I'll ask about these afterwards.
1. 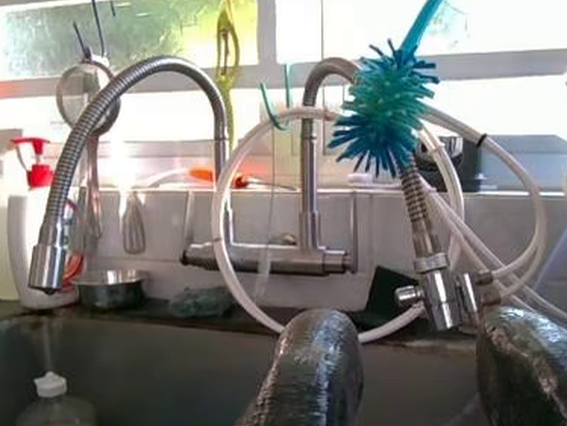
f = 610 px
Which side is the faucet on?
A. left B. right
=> A.
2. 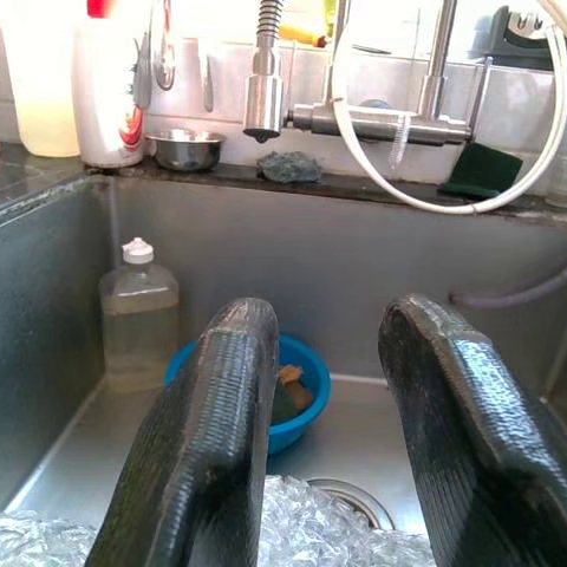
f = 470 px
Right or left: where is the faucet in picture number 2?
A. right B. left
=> A.
